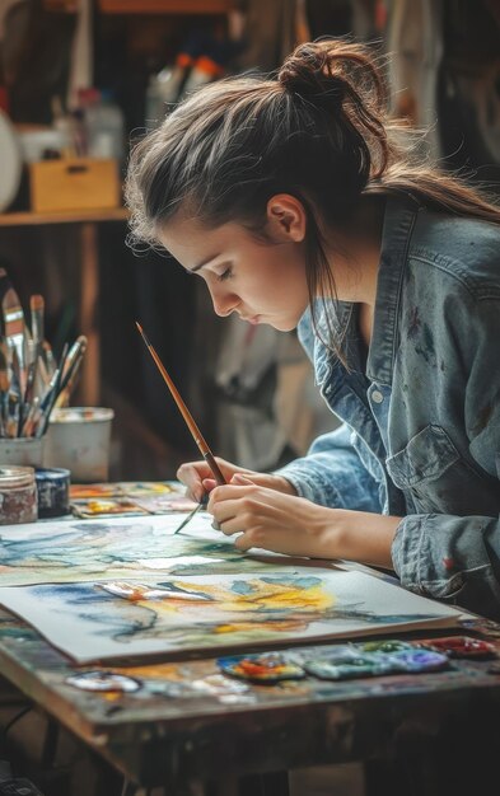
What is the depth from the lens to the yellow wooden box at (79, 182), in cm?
376.2
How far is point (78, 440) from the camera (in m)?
2.152
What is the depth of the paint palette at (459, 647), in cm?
119.2
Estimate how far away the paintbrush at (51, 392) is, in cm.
200.0
